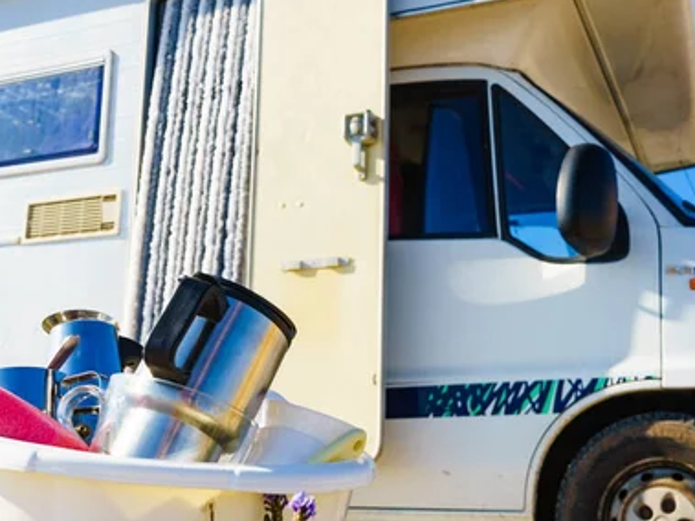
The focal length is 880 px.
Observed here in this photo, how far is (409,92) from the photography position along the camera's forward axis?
12.4 ft

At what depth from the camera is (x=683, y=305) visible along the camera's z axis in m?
3.14

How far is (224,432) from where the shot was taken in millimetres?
1681

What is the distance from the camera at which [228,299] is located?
5.74ft

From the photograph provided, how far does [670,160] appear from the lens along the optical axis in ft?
17.2

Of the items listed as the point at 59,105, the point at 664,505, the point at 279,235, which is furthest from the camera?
the point at 59,105

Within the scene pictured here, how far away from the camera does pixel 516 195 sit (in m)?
3.50

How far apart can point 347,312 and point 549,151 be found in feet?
3.45

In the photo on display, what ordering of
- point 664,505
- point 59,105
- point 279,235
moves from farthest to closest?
point 59,105 > point 279,235 > point 664,505

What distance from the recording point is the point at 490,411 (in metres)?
3.29

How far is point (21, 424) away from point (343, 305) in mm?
1902

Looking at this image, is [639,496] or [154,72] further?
[154,72]

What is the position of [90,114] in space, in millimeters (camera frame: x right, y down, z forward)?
(-1173, -666, 4166)

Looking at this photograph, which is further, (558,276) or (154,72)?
(154,72)

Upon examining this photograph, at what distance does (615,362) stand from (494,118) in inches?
44.3

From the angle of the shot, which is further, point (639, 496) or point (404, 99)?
point (404, 99)

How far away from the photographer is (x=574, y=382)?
3192mm

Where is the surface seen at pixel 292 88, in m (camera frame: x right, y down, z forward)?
(-0.23, -0.71, 3.71)

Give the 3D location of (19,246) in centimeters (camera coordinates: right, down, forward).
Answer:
(-147, -6, 409)

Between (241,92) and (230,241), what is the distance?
687 mm

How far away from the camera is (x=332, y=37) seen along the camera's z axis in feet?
12.0

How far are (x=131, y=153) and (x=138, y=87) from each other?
31cm

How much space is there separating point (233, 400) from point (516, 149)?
2.20m
